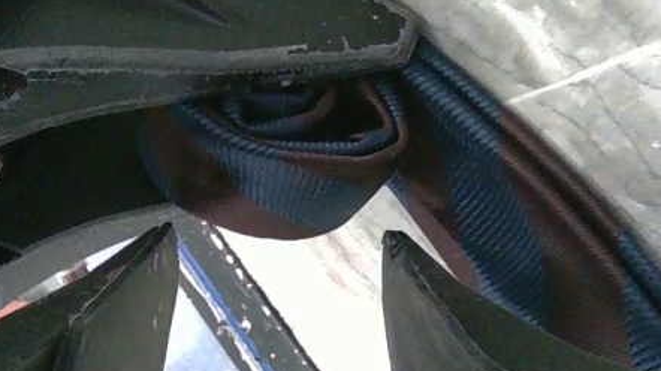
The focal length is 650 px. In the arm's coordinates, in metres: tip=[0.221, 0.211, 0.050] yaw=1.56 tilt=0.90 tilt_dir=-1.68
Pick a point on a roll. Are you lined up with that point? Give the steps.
Roll: pixel (284, 150)
Spot straight below the gripper: (406, 162)
Gap right in the picture ~ 0.001 m
Gap up in the picture ~ 0.029 m
Picture right, in the arm's axes = (cos(yaw), sin(yaw)) = (cos(1.56), sin(1.56)) = (0.011, 1.000)
Picture up, in the arm's axes = (-sin(yaw), cos(yaw)) = (-1.000, 0.011)
Move = gap right * picture right + gap up * picture up = 0.001 * (0.011, 1.000) + 0.029 * (-1.000, 0.011) = (-0.029, 0.001) m
Goal = tip + move = (0.221, 0.211) + (-0.029, 0.001) = (0.192, 0.212) m
Length of the move = sqrt((-0.029)**2 + 0.001**2) = 0.029 m
Lined up (within 0.02 m)? 0.029 >= 0.02, so no
